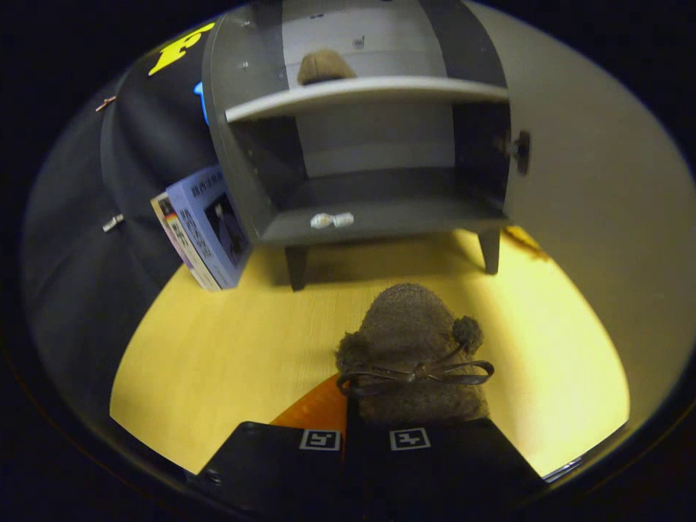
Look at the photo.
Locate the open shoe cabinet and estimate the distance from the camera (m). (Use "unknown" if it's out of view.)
x=362, y=209, 0.328 m

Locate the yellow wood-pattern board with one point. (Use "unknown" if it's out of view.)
x=225, y=348

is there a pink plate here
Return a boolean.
false

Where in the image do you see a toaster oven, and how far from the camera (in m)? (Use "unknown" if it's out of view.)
unknown

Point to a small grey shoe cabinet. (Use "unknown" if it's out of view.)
x=362, y=145

